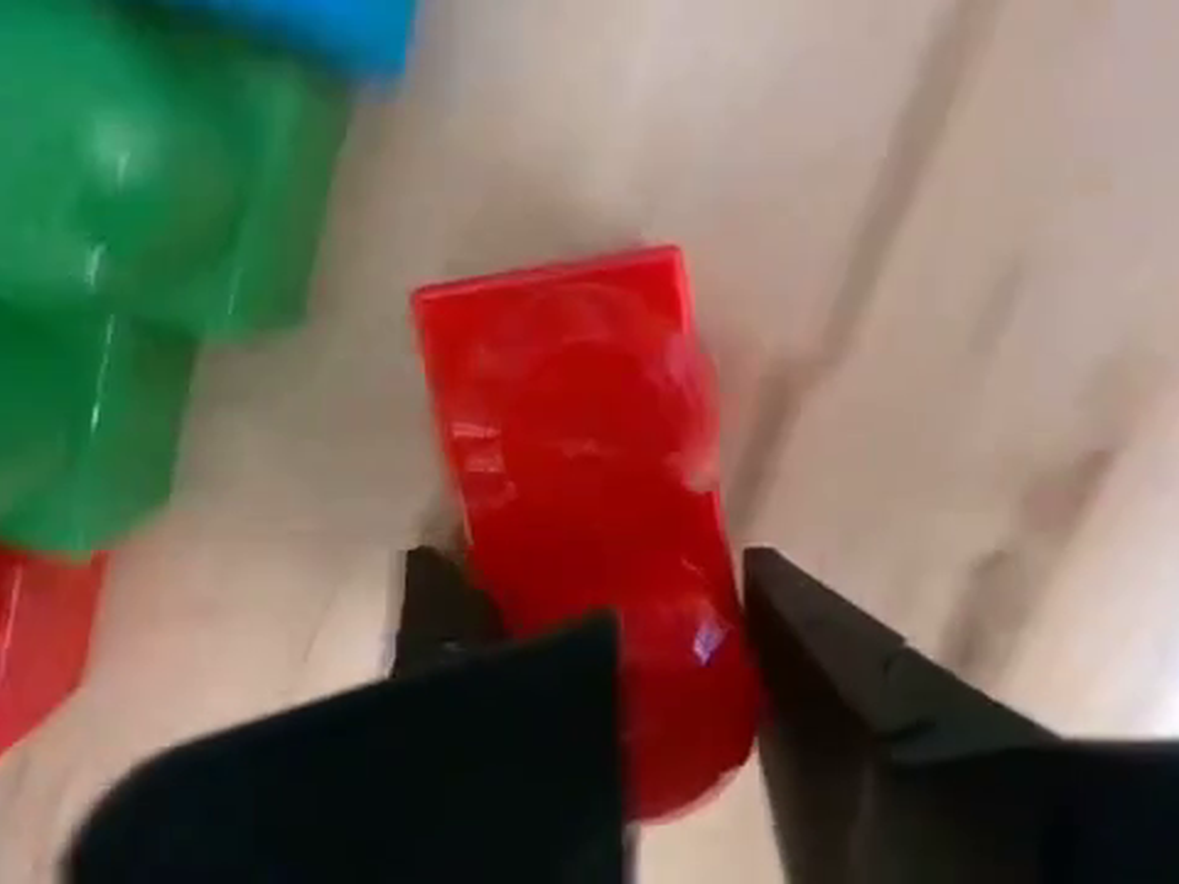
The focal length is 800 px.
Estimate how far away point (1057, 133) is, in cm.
11.0
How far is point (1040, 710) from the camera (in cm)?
12.9
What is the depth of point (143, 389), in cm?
9.9
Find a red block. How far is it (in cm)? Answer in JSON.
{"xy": [580, 467], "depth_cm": 9.0}
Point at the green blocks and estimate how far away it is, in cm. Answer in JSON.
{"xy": [28, 273], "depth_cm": 7.6}
